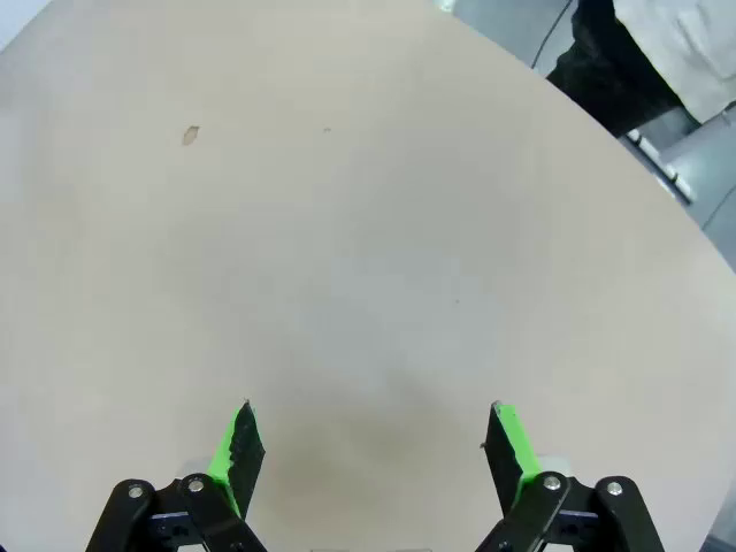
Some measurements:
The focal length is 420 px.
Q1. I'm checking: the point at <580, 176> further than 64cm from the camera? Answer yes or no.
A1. no

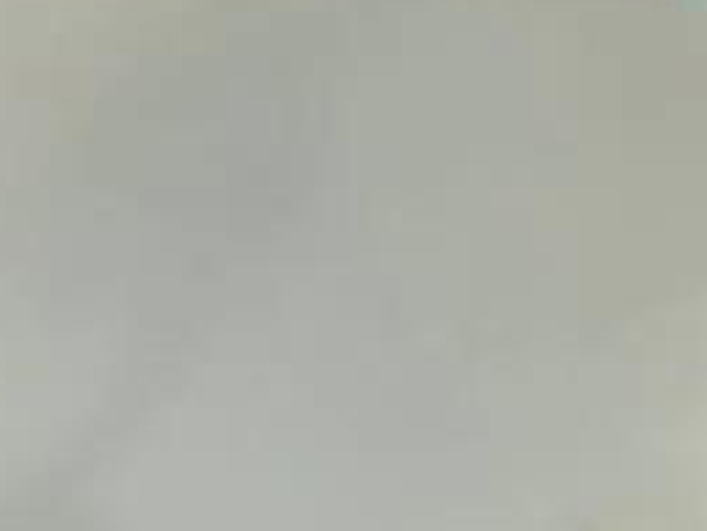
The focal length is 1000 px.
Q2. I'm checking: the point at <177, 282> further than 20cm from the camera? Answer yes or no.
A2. yes

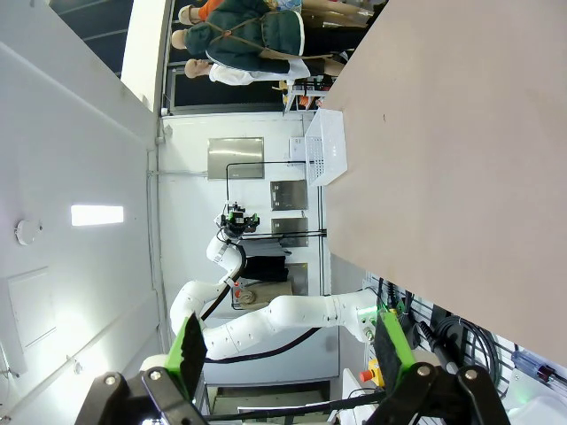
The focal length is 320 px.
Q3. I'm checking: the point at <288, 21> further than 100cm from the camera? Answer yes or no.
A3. yes

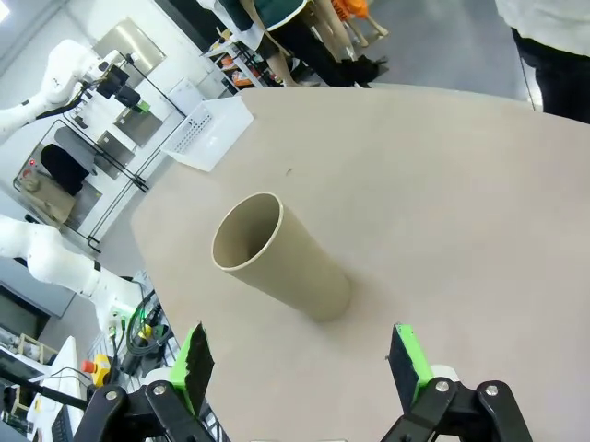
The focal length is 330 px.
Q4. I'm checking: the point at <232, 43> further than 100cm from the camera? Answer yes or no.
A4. yes

